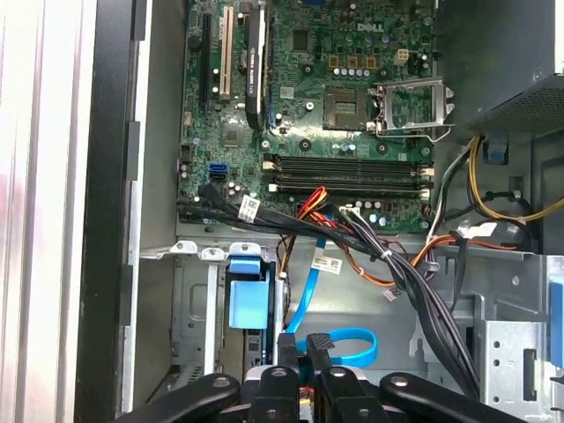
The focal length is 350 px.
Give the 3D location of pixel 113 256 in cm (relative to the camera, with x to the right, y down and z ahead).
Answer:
(-8.6, 2.1, 17.9)

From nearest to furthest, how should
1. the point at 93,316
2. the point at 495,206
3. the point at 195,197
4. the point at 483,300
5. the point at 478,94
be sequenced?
1. the point at 93,316
2. the point at 483,300
3. the point at 478,94
4. the point at 195,197
5. the point at 495,206

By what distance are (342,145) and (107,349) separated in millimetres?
258

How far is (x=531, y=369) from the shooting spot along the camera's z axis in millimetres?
193

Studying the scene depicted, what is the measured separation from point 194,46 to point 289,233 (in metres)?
0.210

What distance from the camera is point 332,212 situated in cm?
29.8

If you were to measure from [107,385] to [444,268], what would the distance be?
0.907ft

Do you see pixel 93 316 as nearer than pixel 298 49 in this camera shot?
Yes

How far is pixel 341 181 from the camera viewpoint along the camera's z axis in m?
0.330

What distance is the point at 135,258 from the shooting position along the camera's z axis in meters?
0.185

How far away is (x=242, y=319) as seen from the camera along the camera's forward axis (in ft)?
0.641

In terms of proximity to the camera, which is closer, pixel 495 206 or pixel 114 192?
pixel 114 192

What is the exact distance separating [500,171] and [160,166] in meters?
0.333

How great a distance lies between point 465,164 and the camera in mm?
352

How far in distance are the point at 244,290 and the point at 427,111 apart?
0.266 metres

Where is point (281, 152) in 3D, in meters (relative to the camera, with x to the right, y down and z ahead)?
(0.002, -0.061, 0.342)

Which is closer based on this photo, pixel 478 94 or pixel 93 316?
pixel 93 316

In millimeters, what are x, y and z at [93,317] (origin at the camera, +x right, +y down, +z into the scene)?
(-95, 52, 177)

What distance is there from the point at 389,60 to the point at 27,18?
0.377 metres

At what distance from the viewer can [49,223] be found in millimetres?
355

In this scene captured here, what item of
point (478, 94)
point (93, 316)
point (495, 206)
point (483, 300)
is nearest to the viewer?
point (93, 316)

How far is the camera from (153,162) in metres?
0.269

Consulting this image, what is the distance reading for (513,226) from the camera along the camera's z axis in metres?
0.342
